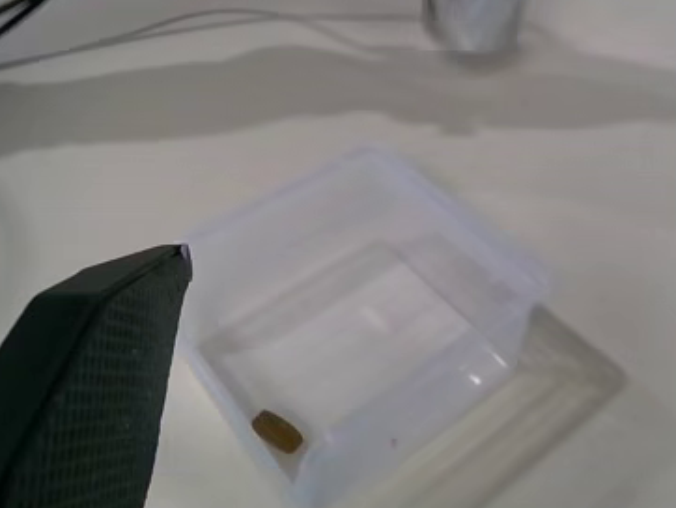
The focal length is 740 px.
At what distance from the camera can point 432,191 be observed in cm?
33.1

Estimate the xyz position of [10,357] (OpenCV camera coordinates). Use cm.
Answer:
(-3.0, 0.9, 7.1)

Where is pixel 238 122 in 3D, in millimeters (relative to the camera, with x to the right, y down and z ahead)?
(-53, -70, 390)

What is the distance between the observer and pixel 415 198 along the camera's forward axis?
0.334 metres

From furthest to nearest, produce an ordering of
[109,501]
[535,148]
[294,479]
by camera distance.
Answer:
[535,148]
[294,479]
[109,501]

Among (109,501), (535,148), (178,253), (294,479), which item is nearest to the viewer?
(109,501)

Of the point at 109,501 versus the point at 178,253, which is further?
the point at 178,253

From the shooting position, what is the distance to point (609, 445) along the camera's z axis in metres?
0.254

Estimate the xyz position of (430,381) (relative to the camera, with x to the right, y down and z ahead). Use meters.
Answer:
(0.034, 0.047, 0.277)

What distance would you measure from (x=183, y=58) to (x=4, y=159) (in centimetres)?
11.4

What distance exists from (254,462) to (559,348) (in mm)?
120

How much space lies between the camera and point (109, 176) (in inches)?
14.65

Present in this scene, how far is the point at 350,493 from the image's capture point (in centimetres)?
25.3

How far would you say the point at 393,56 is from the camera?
41.9cm

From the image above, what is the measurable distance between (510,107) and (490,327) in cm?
14.2

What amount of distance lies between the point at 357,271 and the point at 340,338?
0.034 metres

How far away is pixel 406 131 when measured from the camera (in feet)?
1.224

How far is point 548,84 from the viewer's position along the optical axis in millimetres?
390

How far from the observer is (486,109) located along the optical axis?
1.247 ft

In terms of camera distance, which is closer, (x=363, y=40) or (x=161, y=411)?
(x=161, y=411)

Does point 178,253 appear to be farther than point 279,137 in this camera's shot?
No

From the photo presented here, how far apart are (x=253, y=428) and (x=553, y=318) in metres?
0.122

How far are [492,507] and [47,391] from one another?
20.7 centimetres
